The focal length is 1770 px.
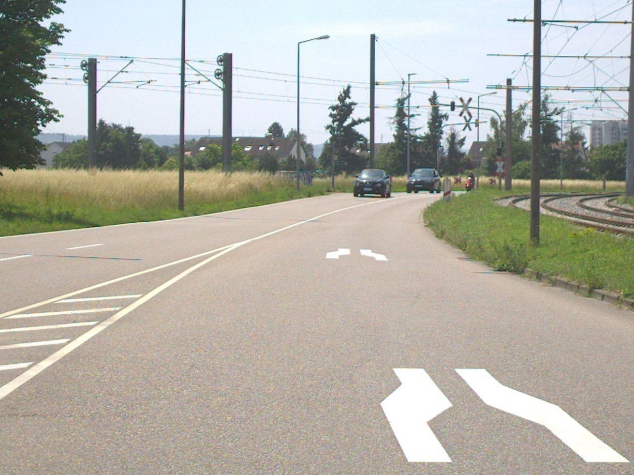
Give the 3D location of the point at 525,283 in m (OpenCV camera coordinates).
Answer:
(3.38, 0.74, 28.66)

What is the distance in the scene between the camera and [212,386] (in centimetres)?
1370

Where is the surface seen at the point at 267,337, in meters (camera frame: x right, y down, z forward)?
(-0.49, 1.00, 17.82)

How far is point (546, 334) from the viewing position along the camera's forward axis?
18529 millimetres

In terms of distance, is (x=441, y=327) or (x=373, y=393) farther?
(x=441, y=327)

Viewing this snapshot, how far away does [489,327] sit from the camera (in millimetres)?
19182

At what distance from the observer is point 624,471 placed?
967 centimetres

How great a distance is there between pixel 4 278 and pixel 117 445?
16153 millimetres

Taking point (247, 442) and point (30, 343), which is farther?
point (30, 343)

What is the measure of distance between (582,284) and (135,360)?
13.9 meters

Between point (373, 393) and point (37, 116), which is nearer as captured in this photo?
point (373, 393)

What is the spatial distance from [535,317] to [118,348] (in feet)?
20.6

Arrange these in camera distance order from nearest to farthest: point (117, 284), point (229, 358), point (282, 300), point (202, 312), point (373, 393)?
point (373, 393) < point (229, 358) < point (202, 312) < point (282, 300) < point (117, 284)

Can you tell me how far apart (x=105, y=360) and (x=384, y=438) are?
4897 millimetres

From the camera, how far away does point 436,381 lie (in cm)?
1404

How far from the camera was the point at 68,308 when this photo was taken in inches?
842

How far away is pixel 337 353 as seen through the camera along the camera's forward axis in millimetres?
16382

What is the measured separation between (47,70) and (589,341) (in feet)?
125

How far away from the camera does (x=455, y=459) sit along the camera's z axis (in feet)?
33.1

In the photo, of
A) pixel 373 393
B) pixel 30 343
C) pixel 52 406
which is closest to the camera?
pixel 52 406

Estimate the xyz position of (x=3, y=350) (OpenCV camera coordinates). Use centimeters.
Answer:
(-284, 102, 1613)

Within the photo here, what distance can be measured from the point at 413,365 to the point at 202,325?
436cm

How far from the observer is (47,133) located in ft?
176
